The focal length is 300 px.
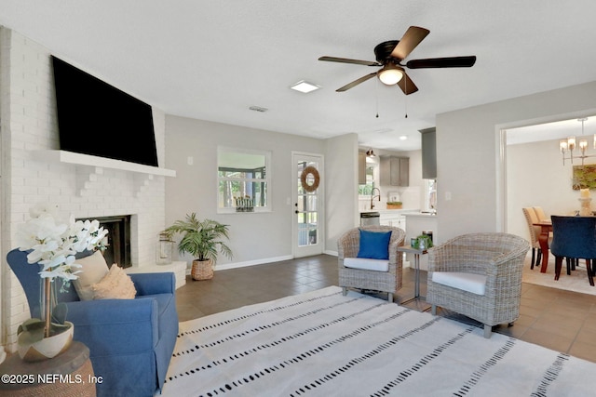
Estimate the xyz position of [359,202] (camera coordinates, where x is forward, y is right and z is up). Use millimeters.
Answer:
(7566, 1548, -93)

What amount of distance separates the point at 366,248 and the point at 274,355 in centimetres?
178

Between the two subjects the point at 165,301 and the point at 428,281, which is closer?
the point at 165,301

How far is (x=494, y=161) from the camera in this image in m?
4.08

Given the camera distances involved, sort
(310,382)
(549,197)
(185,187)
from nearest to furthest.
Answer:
(310,382) < (185,187) < (549,197)

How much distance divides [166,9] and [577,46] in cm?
339

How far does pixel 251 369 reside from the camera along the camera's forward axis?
6.97 ft

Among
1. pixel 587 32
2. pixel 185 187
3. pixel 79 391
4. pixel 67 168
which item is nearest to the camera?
pixel 79 391

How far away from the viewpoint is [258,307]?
10.9 feet

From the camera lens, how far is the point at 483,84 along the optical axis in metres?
3.47

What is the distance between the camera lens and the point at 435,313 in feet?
10.2

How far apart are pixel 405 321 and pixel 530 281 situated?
263 centimetres

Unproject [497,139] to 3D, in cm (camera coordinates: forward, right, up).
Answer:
(407, 268, 79)

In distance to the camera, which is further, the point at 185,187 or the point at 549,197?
the point at 549,197

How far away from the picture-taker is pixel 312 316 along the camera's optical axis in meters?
3.06

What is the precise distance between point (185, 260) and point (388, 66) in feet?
13.0

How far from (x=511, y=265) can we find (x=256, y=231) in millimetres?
3930

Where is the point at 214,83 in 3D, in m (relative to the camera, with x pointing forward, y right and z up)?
(3.44, -0.95, 1.31)

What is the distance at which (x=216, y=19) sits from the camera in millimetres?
2229

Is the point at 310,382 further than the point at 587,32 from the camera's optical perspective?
No

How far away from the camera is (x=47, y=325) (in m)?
1.36

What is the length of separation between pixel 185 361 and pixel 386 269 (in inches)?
87.1

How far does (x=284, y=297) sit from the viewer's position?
3.64 m
